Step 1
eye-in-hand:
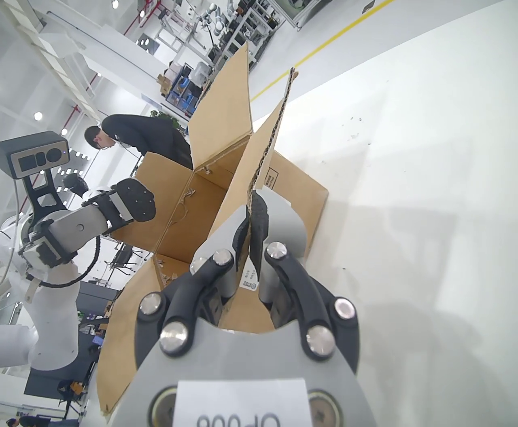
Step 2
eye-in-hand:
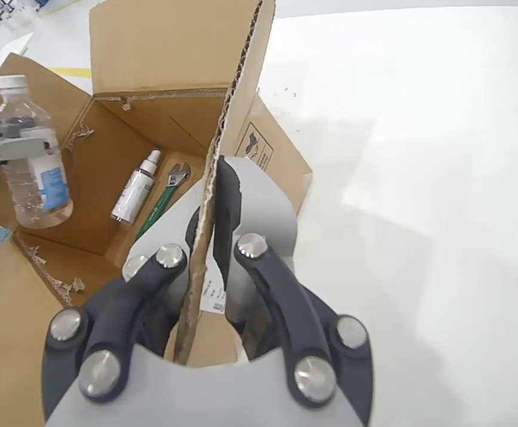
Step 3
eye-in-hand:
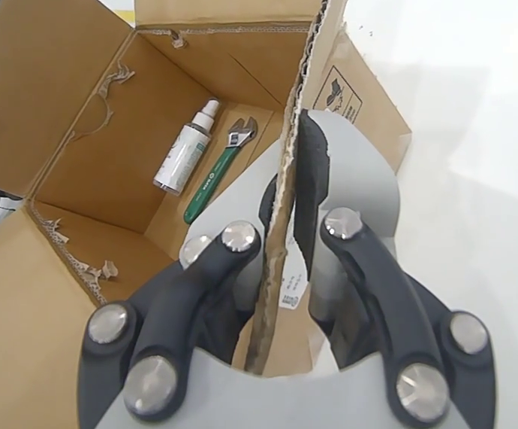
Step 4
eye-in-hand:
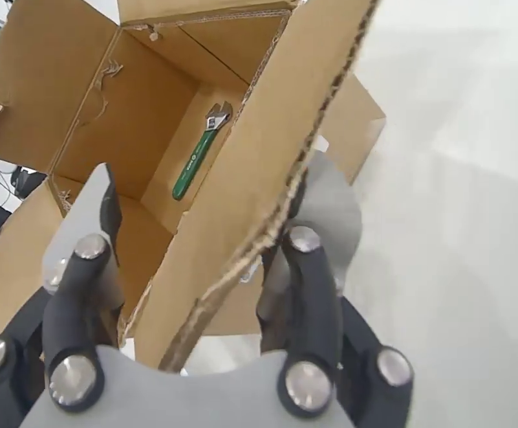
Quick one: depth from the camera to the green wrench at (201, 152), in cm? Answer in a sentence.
Its depth is about 41 centimetres.
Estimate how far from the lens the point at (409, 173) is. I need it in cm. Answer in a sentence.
It's 27 centimetres away.
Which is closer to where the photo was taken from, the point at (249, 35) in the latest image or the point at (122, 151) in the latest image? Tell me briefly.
The point at (249, 35) in the latest image, I think.
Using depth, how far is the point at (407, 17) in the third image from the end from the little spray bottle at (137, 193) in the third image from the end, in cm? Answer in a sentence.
It comes to 44 centimetres.
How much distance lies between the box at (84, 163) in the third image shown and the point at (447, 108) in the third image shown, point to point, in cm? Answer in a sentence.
It comes to 37 centimetres.
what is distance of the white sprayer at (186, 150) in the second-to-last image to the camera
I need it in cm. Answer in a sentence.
Its depth is about 43 centimetres.
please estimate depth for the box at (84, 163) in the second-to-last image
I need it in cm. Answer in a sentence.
I'd say 39 centimetres.
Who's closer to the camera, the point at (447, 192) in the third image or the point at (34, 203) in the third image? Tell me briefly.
The point at (447, 192) in the third image.
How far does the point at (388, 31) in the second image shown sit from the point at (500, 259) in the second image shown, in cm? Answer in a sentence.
It comes to 30 centimetres.
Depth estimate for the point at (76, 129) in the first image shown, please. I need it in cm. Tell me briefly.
573 centimetres, roughly.
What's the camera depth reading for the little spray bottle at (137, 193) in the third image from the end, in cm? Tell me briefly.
Approximately 40 centimetres.
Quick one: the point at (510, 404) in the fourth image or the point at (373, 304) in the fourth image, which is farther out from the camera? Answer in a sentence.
It would be the point at (373, 304) in the fourth image.
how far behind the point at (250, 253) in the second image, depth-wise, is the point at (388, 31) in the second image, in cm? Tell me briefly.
Estimated 29 centimetres.
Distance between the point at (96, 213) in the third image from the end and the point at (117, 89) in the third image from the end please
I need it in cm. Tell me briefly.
Roughly 19 centimetres.
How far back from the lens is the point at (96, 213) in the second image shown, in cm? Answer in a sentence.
It's roughly 39 centimetres from the lens.
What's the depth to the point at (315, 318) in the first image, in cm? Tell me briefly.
6 centimetres, roughly.
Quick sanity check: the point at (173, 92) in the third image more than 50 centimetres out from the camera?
No
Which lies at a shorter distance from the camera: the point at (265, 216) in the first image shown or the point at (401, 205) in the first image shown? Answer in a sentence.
The point at (265, 216) in the first image shown is closer.
